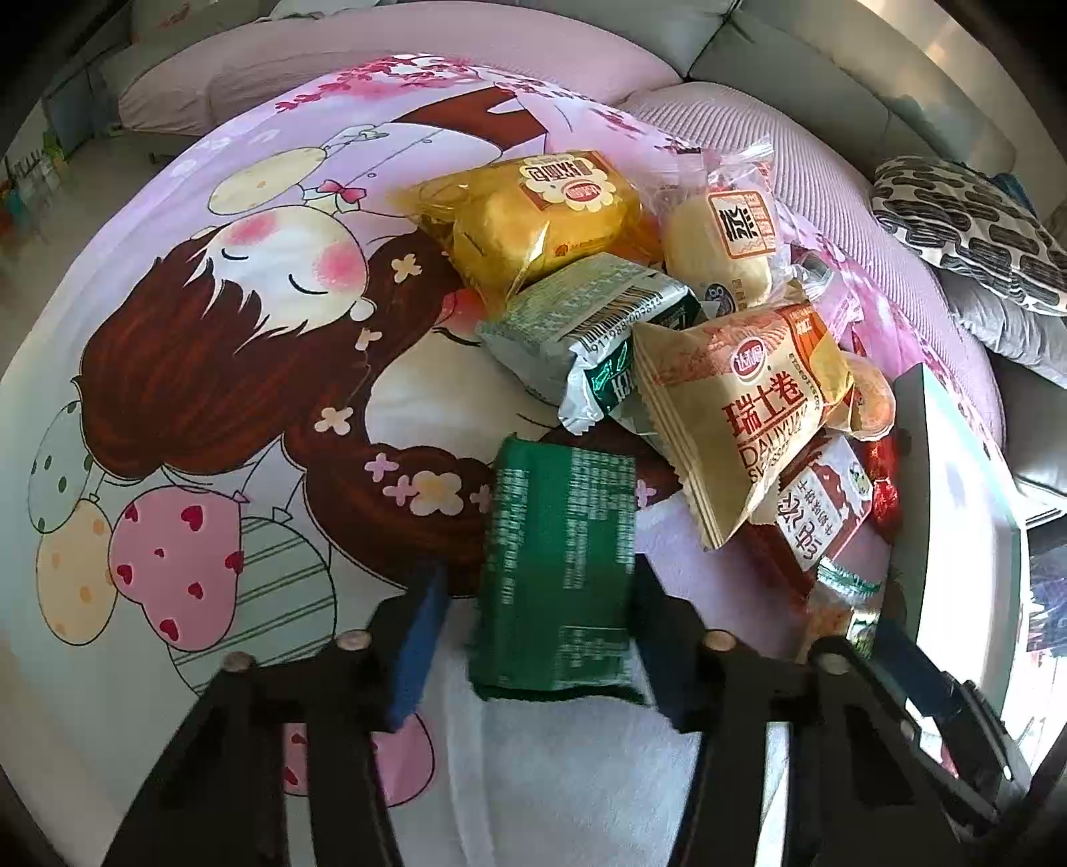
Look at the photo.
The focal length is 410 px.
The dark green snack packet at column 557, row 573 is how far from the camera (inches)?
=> 4.1 in
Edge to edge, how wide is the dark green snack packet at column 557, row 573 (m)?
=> 0.040 m
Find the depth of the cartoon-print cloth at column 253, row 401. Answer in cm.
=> 12.3 cm
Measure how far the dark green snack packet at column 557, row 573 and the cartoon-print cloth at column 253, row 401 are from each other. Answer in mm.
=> 120 mm
